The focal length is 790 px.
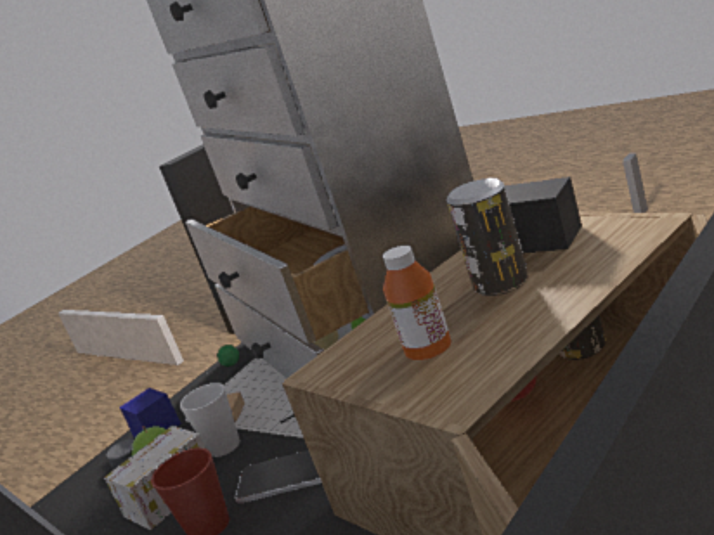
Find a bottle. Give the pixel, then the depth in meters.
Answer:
(415, 305), 0.803 meters

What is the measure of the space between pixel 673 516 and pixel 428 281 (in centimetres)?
45.6

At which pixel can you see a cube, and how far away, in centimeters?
[149,411], 123.6 centimeters

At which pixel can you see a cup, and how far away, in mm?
(194, 496), 944 mm

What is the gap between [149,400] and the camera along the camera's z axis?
1250mm

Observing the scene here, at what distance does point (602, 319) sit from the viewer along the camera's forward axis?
1103mm

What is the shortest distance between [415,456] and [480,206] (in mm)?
281

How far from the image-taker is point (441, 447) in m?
0.715

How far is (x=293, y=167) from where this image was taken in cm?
104.2

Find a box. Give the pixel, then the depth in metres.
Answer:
(545,213), 0.953 metres

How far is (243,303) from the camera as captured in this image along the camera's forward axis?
130.9 centimetres

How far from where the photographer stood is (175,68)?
4.344ft

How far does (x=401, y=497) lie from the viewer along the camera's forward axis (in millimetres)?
810

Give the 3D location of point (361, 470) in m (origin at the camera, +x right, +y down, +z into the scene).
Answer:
(0.005, 0.214, 0.842)

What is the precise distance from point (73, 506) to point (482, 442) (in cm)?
60.6

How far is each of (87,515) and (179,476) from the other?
0.677 feet

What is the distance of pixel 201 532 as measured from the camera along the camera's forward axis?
96.8 cm

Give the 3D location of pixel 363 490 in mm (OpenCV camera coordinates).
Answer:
(7, 242, 862)
